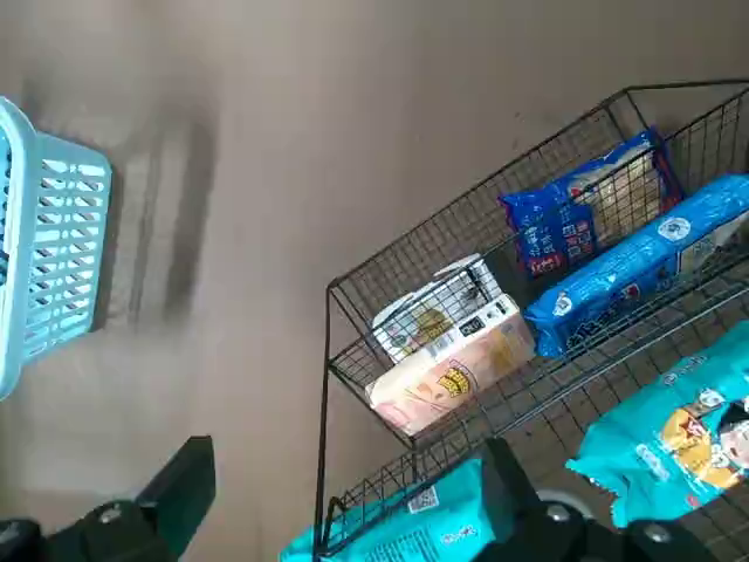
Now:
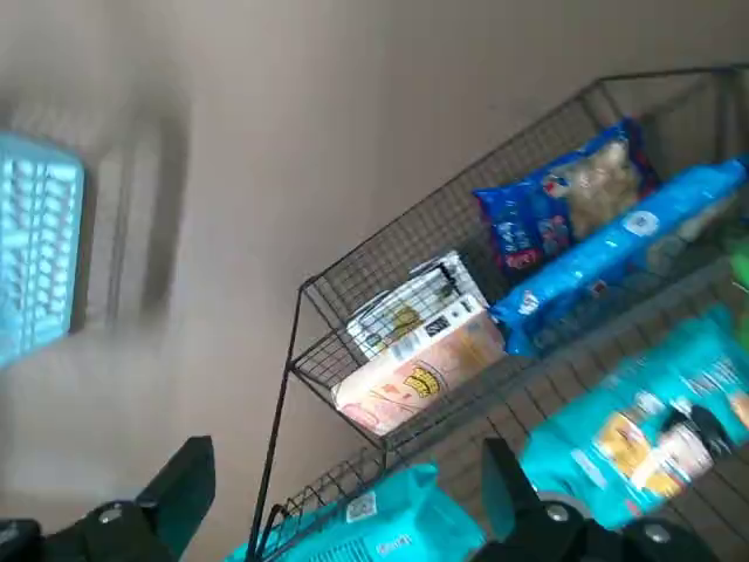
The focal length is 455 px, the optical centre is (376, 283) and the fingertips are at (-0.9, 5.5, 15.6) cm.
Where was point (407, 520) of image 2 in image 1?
[471, 510]
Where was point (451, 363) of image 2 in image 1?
[483, 363]
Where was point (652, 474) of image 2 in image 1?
[712, 468]
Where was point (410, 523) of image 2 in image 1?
[474, 514]
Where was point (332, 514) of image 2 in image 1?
[397, 505]
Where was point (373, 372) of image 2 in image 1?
[408, 372]
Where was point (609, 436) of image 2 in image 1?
[671, 431]
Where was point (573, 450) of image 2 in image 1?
[637, 445]
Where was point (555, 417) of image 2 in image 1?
[612, 414]
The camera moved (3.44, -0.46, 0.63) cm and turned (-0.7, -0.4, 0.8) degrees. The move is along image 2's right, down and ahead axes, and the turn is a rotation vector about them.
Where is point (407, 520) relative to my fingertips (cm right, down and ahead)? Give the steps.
In image 1: (471, 510)
Lens distortion: small
Corrected for the turn = (471, 510) rotated by (0.7, 0.4, -0.8) degrees = (477, 502)
Disparity in x = 477 - 407 = 70 px
Pixels from centre = 477 - 376 = 101 px
Depth = (focal length * move right - pixels from centre * move ahead) / disparity = (455 * 3.44 - 101 * 0.63) / 70 = (1565.2 - 63.63) / 70 = 1501.57 / 70 = 21.5 cm
Right of the camera ~ 1.5 cm
Down from the camera ~ 11.3 cm
Offset = (right, down, depth) - fingertips = (1.5, 11.3, 21.5) - (-0.9, 5.5, 15.6) = (2.4, 5.8, 5.9) cm
Between the fingers? no
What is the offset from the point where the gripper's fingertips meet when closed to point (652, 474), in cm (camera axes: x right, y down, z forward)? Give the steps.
In image 1: (712, 468)
Lens distortion: small
Corrected for the turn = (712, 468) rotated by (0.7, 0.4, -0.8) degrees = (718, 458)
Disparity in x = 718 - 652 = 66 px
Pixels from centre = 718 - 376 = 342 px
Depth = (focal length * move right - pixels from centre * move ahead) / disparity = (455 * 3.44 - 342 * 0.63) / 66 = (1565.2 - 215.46) / 66 = 1349.74 / 66 = 20.5 cm
Right of the camera ~ 12.6 cm
Down from the camera ~ 8.8 cm
Offset = (right, down, depth) - fingertips = (12.6, 8.8, 20.5) - (-0.9, 5.5, 15.6) = (13.5, 3.3, 4.9) cm
Between the fingers? no
